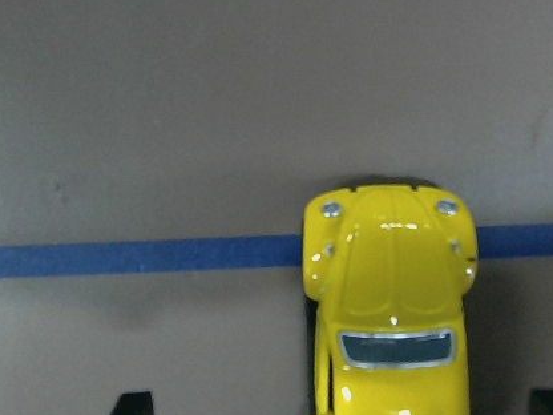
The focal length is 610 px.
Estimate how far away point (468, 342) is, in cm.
19.4
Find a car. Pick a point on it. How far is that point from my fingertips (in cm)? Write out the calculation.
Where the fingertips would meet: pixel (343, 399), depth: about 16.0 cm
Car: pixel (391, 249), depth: about 16.3 cm
Forward = object depth - fingertip depth = 16.3 - 16.0 = 0.3 cm
Right of the fingertips: about 1.3 cm
Down from the fingertips: about -3.9 cm
Total distance = sqrt(forward^2 + right^2 + down^2) = sqrt(0.3^2 + 1.3^2 + (-3.9)^2) = 4.1 cm
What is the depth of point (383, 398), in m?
0.158
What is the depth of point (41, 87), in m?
0.182
